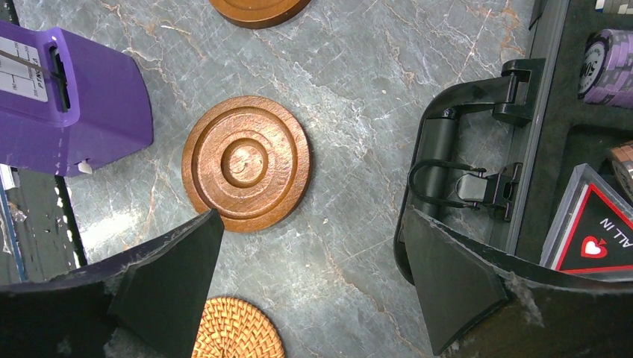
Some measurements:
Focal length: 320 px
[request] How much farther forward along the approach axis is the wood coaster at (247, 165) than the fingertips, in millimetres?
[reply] 93 mm.
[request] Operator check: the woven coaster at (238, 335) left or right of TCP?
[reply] Left.
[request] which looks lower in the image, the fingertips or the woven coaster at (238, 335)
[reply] The woven coaster at (238, 335).
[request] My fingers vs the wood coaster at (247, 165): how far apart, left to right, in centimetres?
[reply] Left 5.3 cm.
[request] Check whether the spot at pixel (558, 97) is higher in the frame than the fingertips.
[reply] Yes.
